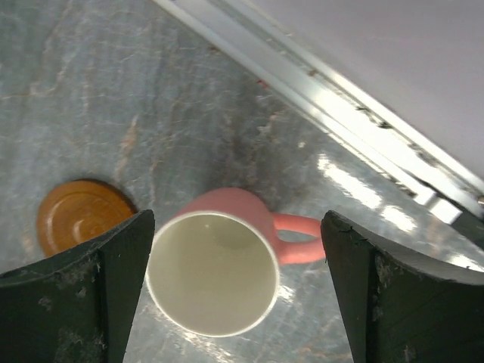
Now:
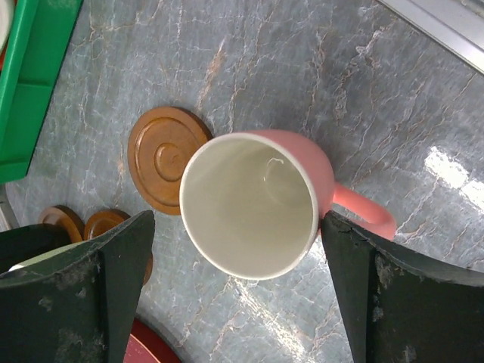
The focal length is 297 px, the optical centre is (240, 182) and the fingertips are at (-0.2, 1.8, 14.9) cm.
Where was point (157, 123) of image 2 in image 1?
[71, 198]
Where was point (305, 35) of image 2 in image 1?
[215, 116]
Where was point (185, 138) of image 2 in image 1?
[106, 210]
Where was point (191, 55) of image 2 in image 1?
[103, 129]
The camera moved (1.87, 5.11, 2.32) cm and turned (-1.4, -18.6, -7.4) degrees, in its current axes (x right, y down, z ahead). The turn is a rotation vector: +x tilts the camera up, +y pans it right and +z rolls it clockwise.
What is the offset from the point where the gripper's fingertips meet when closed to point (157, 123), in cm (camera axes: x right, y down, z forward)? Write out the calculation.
Match in image 1: (71, 198)
Lens distortion: small
Corrected for the turn = (71, 198) rotated by (1.4, 18.6, 7.4) degrees = (182, 176)
Disparity in y = 176 − 123 = 53 px
Pixels from centre = 176 − 182 = -6 px
Depth = (focal length × move down − pixels from centre × move ahead) / disparity = (297 × 5.11 − (-6) × 2.32) / 53 = (1517.67 − (-13.92)) / 53 = 1531.59 / 53 = 28.9 cm
Right of the camera = (x − centre x) × depth / focal length = (157 − 240) × 28.9 / 297 = -8.1 cm
Down from the camera = (y − centre y) × depth / focal length = (123 − 182) × 28.9 / 297 = -5.7 cm
Offset = (right, down, depth) − fingertips = (-8.1, -5.7, 28.9) − (-0.2, 1.8, 14.9) = (-7.9, -7.5, 14.0) cm
Would closing now pinch that exact spot? no
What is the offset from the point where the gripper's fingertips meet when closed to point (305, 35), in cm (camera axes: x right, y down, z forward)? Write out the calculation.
Match in image 1: (215, 116)
Lens distortion: small
Corrected for the turn = (215, 116) rotated by (1.4, 18.6, 7.4) degrees = (322, 110)
Disparity in y = 110 − 35 = 75 px
Pixels from centre = 110 − 182 = -72 px
Depth = (focal length × move down − pixels from centre × move ahead) / disparity = (297 × 5.11 − (-72) × 2.32) / 75 = (1517.67 − (-167.04)) / 75 = 1684.71 / 75 = 22.5 cm
Right of the camera = (x − centre x) × depth / focal length = (305 − 240) × 22.5 / 297 = 4.9 cm
Down from the camera = (y − centre y) × depth / focal length = (35 − 182) × 22.5 / 297 = -11.1 cm
Offset = (right, down, depth) − fingertips = (4.9, -11.1, 22.5) − (-0.2, 1.8, 14.9) = (5.1, -12.9, 7.6) cm
Would closing now pinch that exact spot? no
